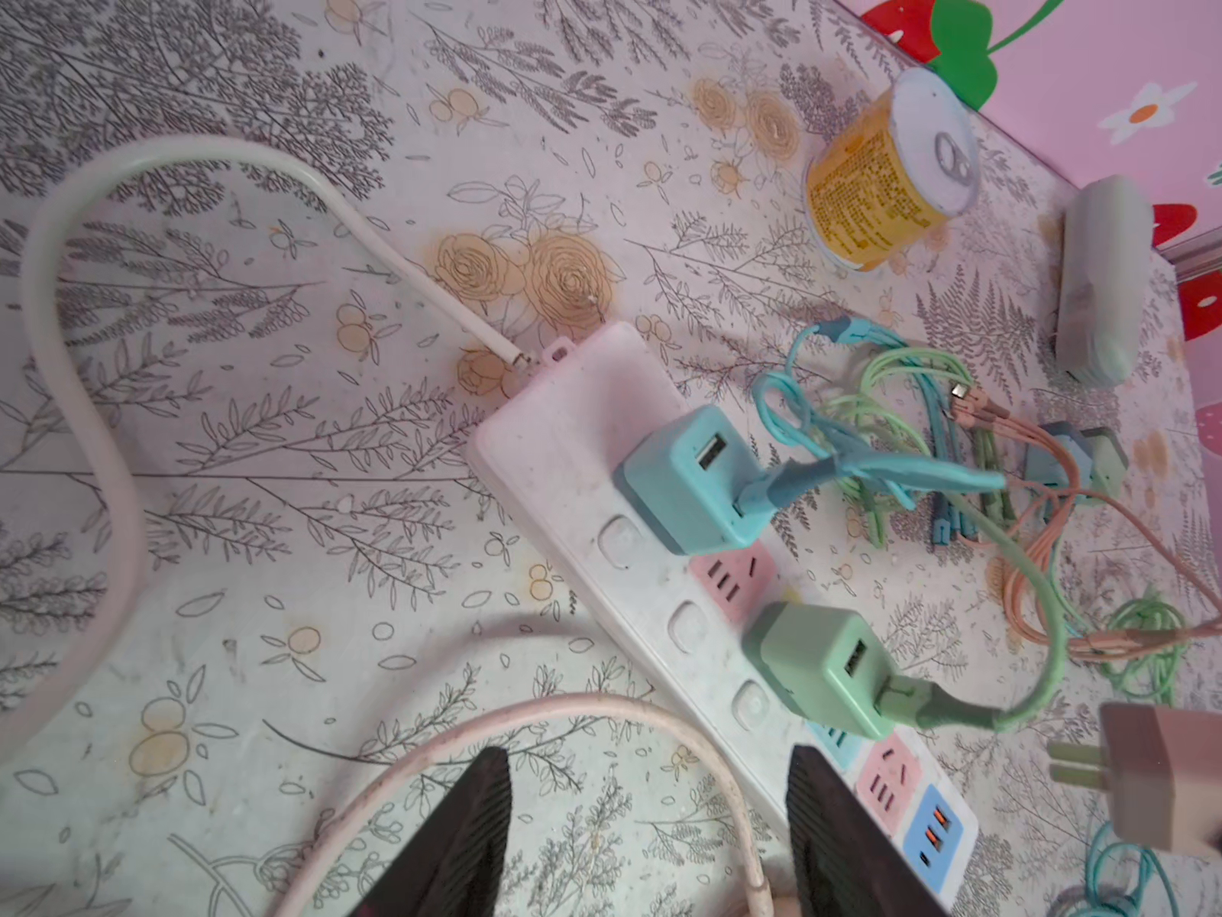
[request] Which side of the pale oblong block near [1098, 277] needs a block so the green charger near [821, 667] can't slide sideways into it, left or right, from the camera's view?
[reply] left
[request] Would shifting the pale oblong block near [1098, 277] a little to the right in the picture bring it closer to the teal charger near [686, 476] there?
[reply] no
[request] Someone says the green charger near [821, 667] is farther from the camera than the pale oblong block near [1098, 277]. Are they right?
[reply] no
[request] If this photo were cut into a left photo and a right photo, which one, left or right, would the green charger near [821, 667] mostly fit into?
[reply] right
